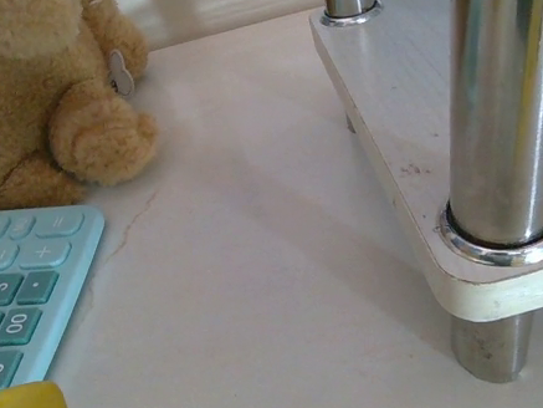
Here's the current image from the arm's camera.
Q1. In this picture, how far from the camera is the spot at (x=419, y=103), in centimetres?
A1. Somewhere near 16.9 centimetres.

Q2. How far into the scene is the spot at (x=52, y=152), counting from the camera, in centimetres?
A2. Roughly 29.1 centimetres from the viewpoint.

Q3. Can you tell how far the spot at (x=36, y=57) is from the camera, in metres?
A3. Approximately 0.280 metres.

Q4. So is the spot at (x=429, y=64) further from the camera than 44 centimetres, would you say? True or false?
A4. False.

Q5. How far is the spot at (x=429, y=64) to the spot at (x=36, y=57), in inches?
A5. 8.4 inches or so.

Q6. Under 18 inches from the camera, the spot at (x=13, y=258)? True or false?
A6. True.

